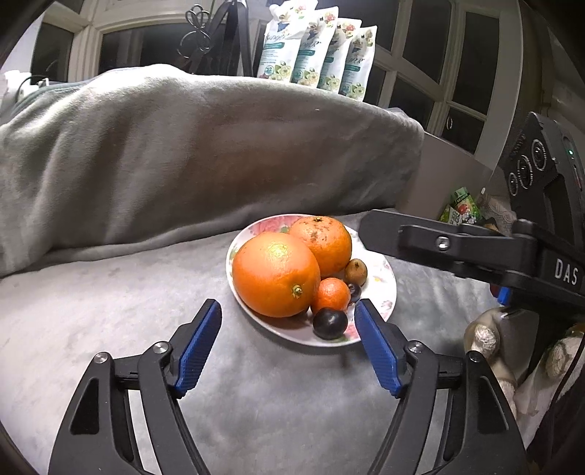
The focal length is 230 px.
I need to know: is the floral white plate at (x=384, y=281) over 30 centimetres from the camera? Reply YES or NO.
NO.
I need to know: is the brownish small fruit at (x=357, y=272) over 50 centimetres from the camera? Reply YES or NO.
NO.
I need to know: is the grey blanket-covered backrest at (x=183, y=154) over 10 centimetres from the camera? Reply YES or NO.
YES.
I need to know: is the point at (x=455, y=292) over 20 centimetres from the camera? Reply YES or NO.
YES.
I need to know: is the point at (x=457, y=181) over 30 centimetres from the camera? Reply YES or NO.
YES.
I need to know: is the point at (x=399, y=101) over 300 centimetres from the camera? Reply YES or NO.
NO.
